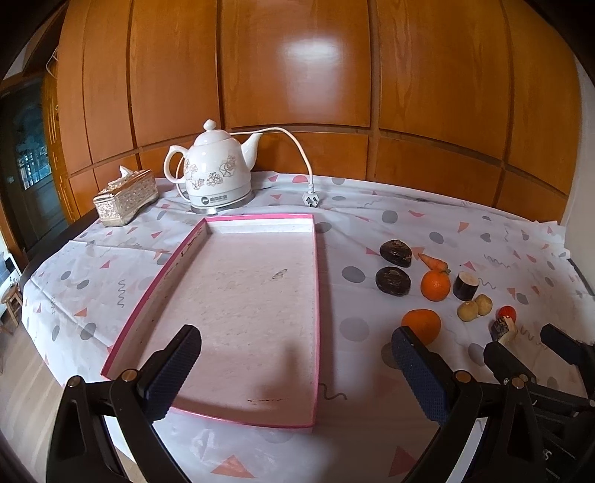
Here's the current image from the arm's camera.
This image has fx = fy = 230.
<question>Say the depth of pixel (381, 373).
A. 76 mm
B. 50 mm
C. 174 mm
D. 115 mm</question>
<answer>C.</answer>
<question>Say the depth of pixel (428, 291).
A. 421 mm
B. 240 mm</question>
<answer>B.</answer>
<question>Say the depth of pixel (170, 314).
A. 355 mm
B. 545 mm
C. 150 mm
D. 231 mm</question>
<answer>D.</answer>
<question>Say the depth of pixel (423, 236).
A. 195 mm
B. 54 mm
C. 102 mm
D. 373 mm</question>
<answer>D.</answer>
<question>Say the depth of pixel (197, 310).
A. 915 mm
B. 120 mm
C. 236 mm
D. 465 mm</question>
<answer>C.</answer>
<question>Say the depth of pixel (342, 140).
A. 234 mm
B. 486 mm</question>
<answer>B.</answer>
